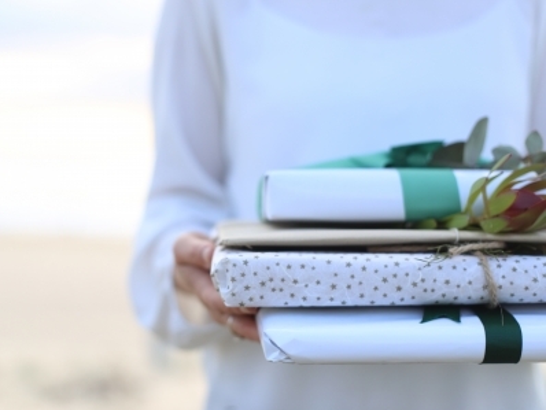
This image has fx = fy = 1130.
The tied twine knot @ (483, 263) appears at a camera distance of 36.5 in.
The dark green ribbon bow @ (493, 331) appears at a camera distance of 35.4 in.
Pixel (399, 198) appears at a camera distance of 39.0 in.
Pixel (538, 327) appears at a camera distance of 35.6 in.
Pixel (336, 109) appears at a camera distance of 46.0 in.
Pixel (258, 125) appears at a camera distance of 47.2 in.
